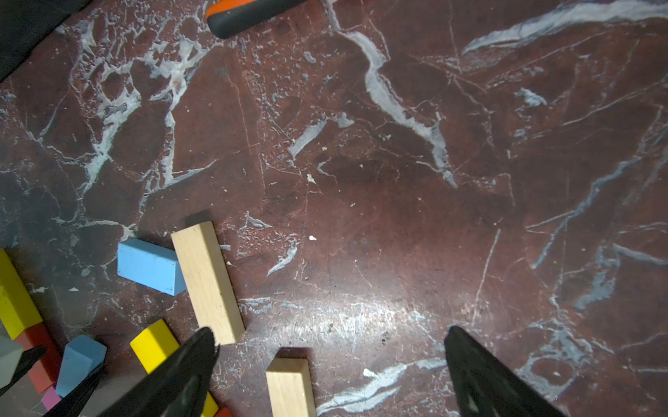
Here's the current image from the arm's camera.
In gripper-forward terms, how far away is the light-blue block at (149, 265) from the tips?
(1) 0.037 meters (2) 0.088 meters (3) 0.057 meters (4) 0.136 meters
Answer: 2
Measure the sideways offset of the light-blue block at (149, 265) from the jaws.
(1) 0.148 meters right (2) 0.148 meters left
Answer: 2
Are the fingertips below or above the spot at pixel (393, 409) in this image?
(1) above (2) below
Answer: 1
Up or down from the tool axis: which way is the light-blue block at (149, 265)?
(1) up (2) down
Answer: 2
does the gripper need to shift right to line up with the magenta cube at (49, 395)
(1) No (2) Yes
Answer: 1
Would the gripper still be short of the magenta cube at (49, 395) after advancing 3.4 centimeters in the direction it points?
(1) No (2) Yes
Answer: 2
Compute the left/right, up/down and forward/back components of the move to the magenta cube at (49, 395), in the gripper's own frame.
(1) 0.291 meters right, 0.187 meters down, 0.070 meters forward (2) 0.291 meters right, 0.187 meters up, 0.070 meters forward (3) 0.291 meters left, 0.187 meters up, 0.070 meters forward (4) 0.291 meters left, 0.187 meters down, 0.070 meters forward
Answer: 4
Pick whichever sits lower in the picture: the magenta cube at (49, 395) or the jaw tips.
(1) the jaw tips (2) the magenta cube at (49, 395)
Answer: 2
